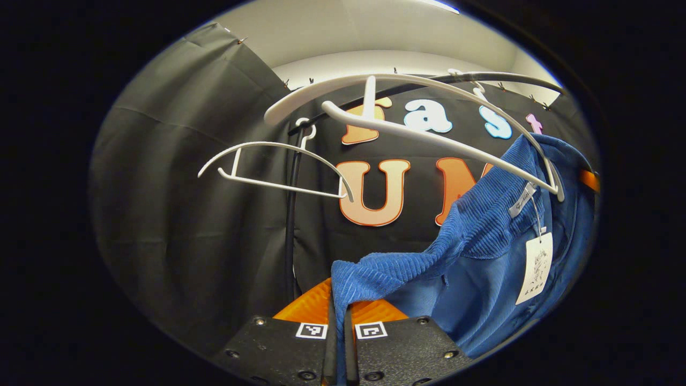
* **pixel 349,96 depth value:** 78.7 centimetres.
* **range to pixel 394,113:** 69.5 centimetres.
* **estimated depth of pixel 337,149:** 75.8 centimetres.
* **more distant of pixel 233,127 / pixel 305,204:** Pixel 305,204.
